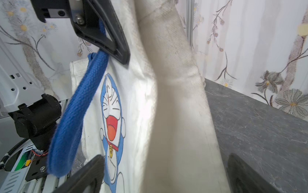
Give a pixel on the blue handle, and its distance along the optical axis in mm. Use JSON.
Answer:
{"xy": [71, 118], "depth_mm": 117}

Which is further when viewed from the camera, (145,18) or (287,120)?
(287,120)

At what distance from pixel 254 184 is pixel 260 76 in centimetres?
62.2

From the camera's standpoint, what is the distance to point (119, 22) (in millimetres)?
103

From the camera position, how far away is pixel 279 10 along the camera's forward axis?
40.2 centimetres

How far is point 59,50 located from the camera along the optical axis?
593 mm

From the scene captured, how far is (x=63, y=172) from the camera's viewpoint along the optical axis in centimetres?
12.9

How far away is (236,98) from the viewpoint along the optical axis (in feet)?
1.795

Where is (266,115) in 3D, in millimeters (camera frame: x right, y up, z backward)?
(421, -68, -430)

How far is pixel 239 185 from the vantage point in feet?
0.259

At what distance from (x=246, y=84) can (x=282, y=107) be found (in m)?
0.159

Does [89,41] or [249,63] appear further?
[249,63]

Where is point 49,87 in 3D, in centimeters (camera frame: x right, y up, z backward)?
(-50.5, 4.0, -64.0)

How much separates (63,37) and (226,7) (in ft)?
2.560

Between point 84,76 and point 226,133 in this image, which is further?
point 226,133

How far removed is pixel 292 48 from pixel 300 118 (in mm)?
236

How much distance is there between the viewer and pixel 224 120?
1.424 ft

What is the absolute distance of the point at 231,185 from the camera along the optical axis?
0.289 ft
